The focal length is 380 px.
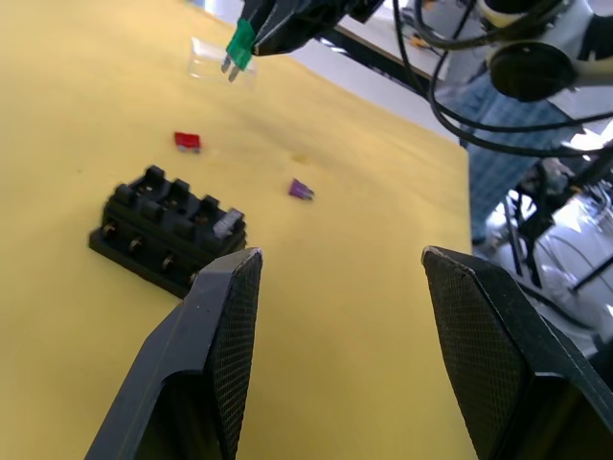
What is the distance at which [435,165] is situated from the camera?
0.445m

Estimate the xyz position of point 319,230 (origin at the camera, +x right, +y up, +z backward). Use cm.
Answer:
(0.9, 0.0, -26.4)

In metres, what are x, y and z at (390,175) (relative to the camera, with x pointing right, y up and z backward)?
(0.083, 0.054, -0.374)

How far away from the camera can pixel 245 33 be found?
0.479 ft

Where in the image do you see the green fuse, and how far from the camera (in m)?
(239, 46), 0.145 m

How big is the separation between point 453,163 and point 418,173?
0.099 m

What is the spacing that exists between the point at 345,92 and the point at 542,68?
0.882ft

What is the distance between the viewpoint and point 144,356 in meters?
0.060

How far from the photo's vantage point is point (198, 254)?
0.177 m

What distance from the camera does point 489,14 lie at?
0.285 m

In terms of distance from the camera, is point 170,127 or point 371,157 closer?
point 170,127

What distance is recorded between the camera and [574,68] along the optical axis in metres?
0.289

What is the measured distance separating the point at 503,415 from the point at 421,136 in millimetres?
487

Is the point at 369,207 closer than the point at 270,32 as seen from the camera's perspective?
No

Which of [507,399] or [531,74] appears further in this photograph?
[531,74]

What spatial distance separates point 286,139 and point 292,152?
0.071 feet

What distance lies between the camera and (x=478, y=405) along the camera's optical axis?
0.228 feet

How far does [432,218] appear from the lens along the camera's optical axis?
34.3cm
